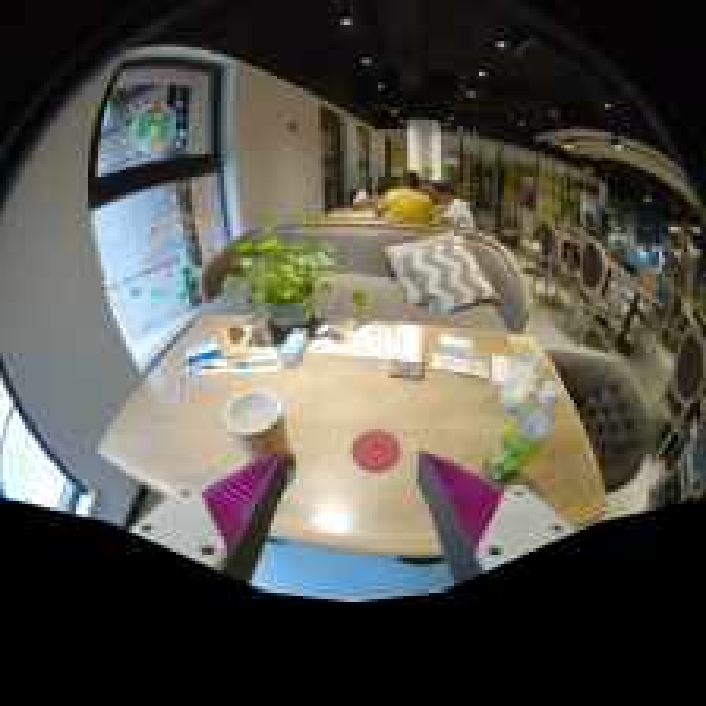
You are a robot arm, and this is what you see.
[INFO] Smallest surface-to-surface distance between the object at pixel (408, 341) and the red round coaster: 16.5 centimetres
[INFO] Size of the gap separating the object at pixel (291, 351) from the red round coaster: 25.1 centimetres
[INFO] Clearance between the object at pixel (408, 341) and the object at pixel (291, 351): 21.7 centimetres
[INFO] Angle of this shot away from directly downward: 52 degrees
